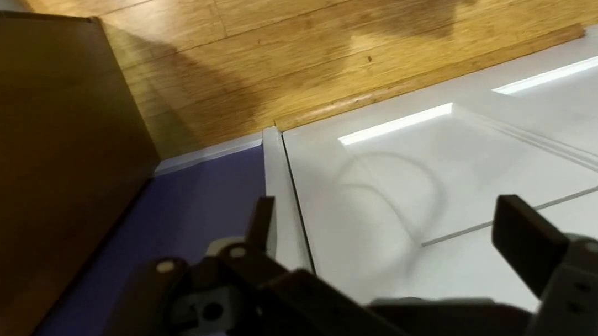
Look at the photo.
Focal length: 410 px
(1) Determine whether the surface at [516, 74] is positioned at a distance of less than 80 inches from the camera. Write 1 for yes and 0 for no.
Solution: 1
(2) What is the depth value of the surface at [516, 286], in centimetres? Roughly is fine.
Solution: Maybe 37 centimetres.
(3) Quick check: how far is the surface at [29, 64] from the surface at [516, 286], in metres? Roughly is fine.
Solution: approx 0.76 metres
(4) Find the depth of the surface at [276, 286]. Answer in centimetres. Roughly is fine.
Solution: Around 9 centimetres.
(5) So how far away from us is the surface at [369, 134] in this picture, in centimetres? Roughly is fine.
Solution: It's roughly 93 centimetres from the lens.
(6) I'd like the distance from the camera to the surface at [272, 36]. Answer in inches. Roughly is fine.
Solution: The camera is 42 inches from the surface at [272, 36].
